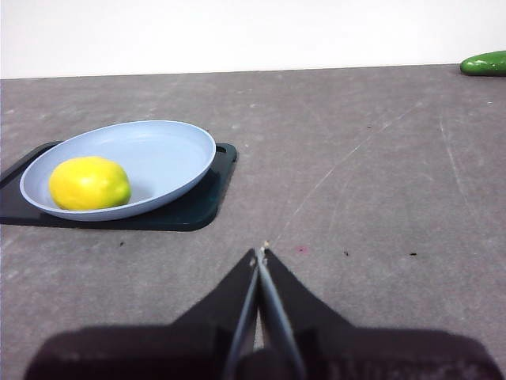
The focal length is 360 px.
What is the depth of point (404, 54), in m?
0.71
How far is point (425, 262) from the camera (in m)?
0.28
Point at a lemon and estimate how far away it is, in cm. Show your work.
Location: (89, 182)
Edge pixels: (48, 186), (128, 180)
Span in pixels = √((128 - 48)² + (186 - 180)²) = 80 px
Physical span ≈ 6.9 cm
Depth = focal length × physical span / span in pixels = 360 × 6.9 / 80 = 31.1 cm
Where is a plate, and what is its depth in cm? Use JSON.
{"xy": [170, 154], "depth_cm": 43.1}
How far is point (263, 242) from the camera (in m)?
0.31
